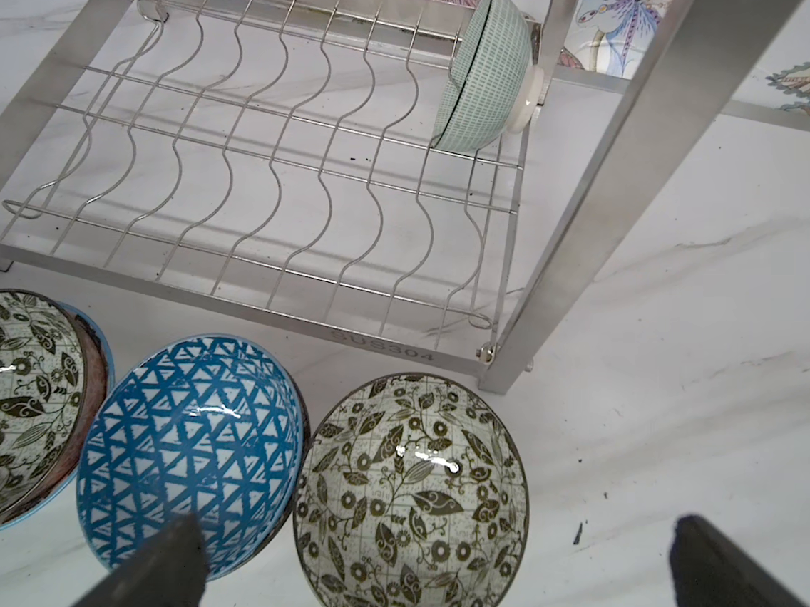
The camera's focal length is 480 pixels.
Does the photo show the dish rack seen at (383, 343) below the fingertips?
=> no
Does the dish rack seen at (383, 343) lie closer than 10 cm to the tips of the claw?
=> no
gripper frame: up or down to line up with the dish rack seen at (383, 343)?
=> down
